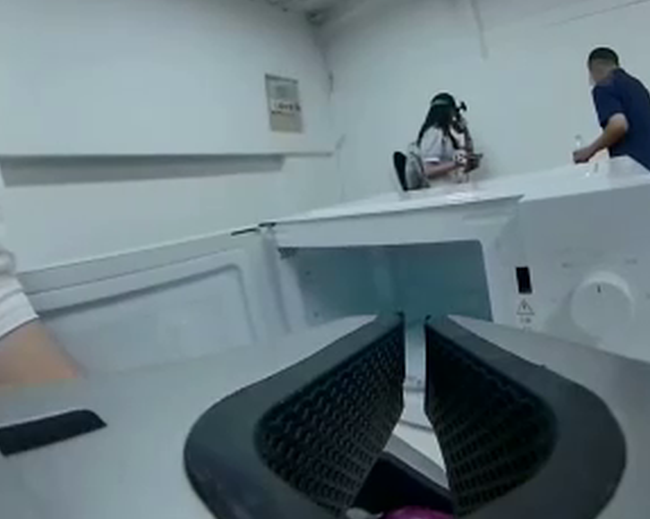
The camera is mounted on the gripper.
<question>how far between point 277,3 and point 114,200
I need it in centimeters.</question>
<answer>225.6cm</answer>
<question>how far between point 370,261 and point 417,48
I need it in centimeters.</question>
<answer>282.0cm</answer>
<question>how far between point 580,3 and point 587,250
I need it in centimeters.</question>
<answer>295.5cm</answer>
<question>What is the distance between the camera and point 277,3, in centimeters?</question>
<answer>268.6cm</answer>
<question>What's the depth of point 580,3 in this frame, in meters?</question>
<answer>1.619m</answer>
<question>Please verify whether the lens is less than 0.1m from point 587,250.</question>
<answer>no</answer>
